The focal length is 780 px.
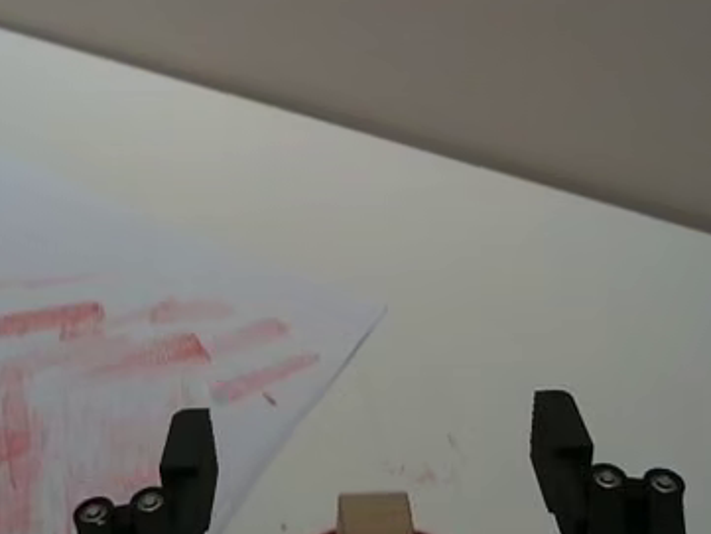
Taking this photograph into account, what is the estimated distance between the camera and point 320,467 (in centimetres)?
26.1

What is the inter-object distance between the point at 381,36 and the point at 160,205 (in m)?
0.137

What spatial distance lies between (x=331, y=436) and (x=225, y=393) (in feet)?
0.141

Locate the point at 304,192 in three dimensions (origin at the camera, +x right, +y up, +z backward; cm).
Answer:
(-2.5, 3.7, -37.8)

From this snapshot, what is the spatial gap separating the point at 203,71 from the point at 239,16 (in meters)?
0.049

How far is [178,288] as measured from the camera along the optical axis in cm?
32.5

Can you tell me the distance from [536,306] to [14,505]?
203 mm

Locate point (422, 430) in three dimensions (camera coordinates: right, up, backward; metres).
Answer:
(0.023, -0.056, -0.273)

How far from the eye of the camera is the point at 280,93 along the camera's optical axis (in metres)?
0.434

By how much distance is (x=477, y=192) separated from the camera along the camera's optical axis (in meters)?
0.376

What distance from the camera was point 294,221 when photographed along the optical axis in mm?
359

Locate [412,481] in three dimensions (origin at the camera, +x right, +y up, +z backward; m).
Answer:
(0.019, -0.070, -0.258)

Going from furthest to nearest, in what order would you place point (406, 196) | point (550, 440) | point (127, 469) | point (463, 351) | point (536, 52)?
point (406, 196)
point (536, 52)
point (463, 351)
point (127, 469)
point (550, 440)

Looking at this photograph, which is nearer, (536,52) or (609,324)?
(609,324)

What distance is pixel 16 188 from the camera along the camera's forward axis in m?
0.376

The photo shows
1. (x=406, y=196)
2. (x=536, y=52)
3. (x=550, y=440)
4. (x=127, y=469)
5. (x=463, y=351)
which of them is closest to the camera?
(x=550, y=440)

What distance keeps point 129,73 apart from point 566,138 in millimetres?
263

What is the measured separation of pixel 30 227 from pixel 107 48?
6.83 inches

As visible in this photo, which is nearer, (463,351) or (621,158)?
(463,351)

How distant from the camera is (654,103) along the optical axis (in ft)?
1.090

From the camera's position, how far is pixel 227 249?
13.54 inches

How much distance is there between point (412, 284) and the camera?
0.327 metres
